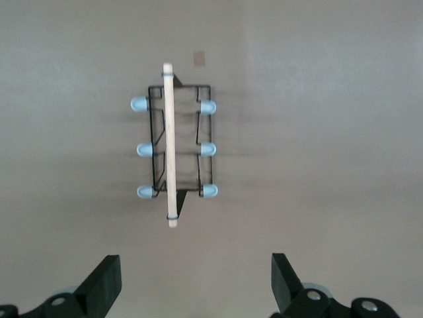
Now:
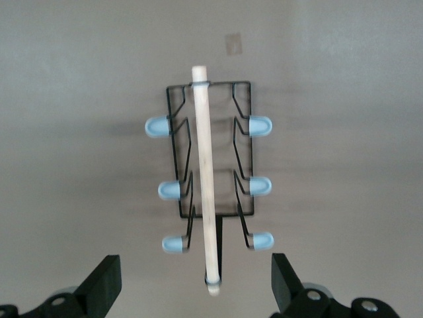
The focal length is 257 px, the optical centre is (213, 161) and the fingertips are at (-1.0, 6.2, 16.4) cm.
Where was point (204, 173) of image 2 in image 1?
[169, 134]
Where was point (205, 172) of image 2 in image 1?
[169, 134]
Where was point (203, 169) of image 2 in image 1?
[168, 132]
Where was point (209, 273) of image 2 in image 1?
[169, 210]
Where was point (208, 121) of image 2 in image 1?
[172, 100]
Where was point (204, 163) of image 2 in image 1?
[168, 128]
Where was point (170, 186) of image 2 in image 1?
[146, 147]
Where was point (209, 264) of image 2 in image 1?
[170, 203]
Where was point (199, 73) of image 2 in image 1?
[168, 67]
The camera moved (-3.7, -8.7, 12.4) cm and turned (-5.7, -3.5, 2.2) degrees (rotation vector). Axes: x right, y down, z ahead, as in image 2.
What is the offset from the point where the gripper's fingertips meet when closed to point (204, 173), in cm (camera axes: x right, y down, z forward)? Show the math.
Match in image 1: (169, 134)
Lens distortion: small
With the camera's turn undone = (169, 134) rotated by (5.7, 3.5, -2.2) degrees = (183, 110)
Disparity in y = 110 - 173 = -63 px
Pixels from centre = 110 - 161 = -51 px
Depth = (focal length * move down - pixels from centre * move ahead) / disparity = (257 * (-8.7) - (-51) * 12.4) / (-63) = (-2235.9 - (-632.4)) / (-63) = -1603.5 / (-63) = 25.5 cm
Right of the camera = (x - centre x) * depth / focal length = (204 - 213) * 25.5 / 257 = -0.9 cm
Down from the camera = (y - centre y) * depth / focal length = (173 - 161) * 25.5 / 257 = 1.2 cm
Offset = (right, down, depth) - fingertips = (-0.9, 1.2, 25.5) - (-1.0, 6.2, 16.4) = (0.1, -5.0, 9.1) cm
Between the fingers? no
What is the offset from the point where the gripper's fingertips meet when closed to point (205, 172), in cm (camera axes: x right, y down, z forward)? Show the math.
Match in image 1: (169, 134)
Lens distortion: small
With the camera's turn undone = (169, 134) rotated by (5.7, 3.5, -2.2) degrees = (183, 110)
Disparity in y = 110 - 172 = -62 px
Pixels from centre = 110 - 161 = -51 px
Depth = (focal length * move down - pixels from centre * move ahead) / disparity = (257 * (-8.7) - (-51) * 12.4) / (-62) = (-2235.9 - (-632.4)) / (-62) = -1603.5 / (-62) = 25.9 cm
Right of the camera = (x - centre x) * depth / focal length = (205 - 213) * 25.9 / 257 = -0.8 cm
Down from the camera = (y - centre y) * depth / focal length = (172 - 161) * 25.9 / 257 = 1.1 cm
Offset = (right, down, depth) - fingertips = (-0.8, 1.1, 25.9) - (-1.0, 6.2, 16.4) = (0.2, -5.1, 9.5) cm
Between the fingers? no
